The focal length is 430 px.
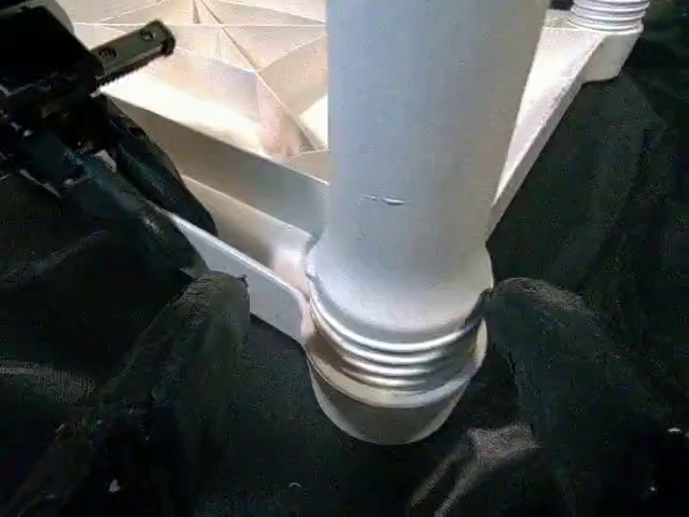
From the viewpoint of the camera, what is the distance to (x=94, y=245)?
0.196 metres

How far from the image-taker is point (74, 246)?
0.195m

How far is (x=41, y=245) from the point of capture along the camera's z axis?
195mm

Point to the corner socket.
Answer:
(378, 404)

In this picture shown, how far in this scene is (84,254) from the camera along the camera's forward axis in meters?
0.191
